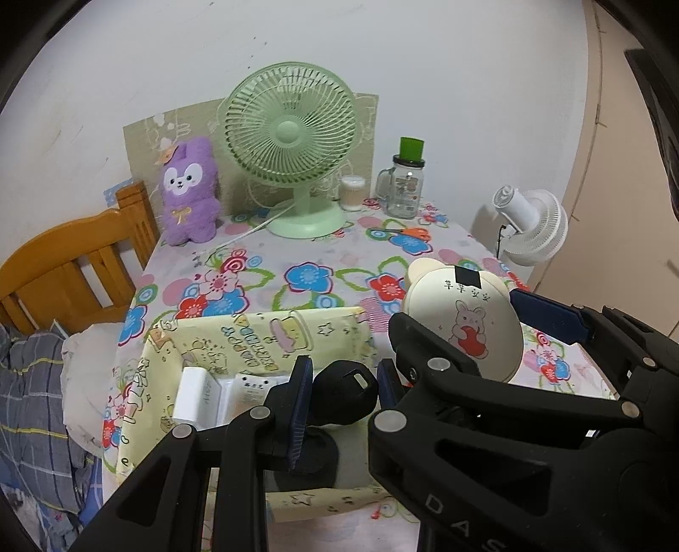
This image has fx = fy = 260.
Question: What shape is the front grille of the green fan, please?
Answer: Round

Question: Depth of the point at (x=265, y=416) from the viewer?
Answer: Around 7.0 centimetres

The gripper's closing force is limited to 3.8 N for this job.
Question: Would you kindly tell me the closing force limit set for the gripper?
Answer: The closing force limit is 3.8 N.

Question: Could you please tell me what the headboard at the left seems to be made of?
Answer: It seems to be made of wood.

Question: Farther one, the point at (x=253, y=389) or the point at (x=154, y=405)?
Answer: The point at (x=253, y=389)

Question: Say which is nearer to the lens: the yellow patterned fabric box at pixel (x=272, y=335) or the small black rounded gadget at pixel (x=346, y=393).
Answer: The small black rounded gadget

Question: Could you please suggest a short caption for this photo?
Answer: Gripper over a bin on a floral-covered table

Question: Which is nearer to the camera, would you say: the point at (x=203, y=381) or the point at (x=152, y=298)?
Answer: The point at (x=203, y=381)

